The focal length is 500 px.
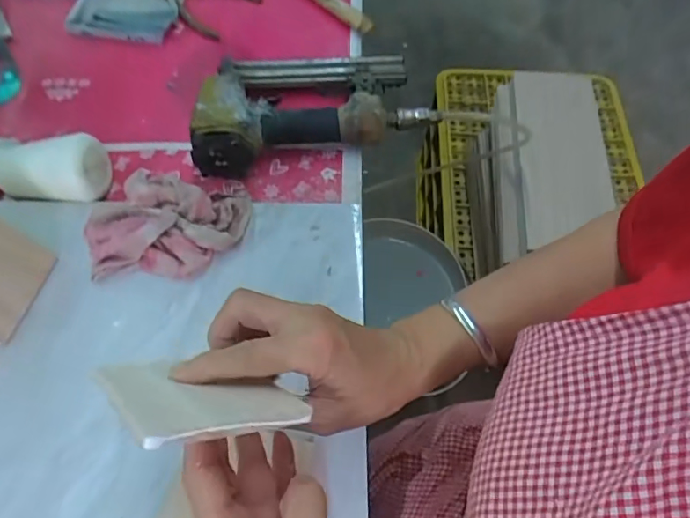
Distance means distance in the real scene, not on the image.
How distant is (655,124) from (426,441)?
163.3 centimetres

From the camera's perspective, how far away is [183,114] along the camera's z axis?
1.840 feet

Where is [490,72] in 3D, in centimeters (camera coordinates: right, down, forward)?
(33.5, -42.8, 114.0)

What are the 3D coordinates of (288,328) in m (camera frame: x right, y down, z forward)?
(-0.034, 0.041, 0.295)

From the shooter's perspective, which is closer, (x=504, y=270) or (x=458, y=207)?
(x=504, y=270)

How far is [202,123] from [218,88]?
0.049 metres

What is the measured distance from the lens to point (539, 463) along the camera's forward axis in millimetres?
198

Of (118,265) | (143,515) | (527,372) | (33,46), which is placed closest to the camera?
(527,372)

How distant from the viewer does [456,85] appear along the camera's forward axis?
112.1 cm

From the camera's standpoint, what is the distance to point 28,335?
0.422m

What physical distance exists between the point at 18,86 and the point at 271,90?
313mm

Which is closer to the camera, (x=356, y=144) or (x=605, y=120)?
(x=356, y=144)

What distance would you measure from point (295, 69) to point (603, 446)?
19.43 inches

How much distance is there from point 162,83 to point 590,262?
1.682 feet

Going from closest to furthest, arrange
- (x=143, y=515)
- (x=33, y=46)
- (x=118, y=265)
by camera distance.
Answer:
(x=143, y=515) < (x=118, y=265) < (x=33, y=46)

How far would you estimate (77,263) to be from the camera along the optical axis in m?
0.456

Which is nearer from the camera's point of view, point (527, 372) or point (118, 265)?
point (527, 372)

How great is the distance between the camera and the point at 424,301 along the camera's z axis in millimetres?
865

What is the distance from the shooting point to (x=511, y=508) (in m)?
0.198

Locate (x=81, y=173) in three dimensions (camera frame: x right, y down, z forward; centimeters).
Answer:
(-25.2, -8.2, 47.4)

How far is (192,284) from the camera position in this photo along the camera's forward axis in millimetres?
443

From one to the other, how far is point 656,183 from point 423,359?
0.180 meters

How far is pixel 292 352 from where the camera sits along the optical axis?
0.930 ft
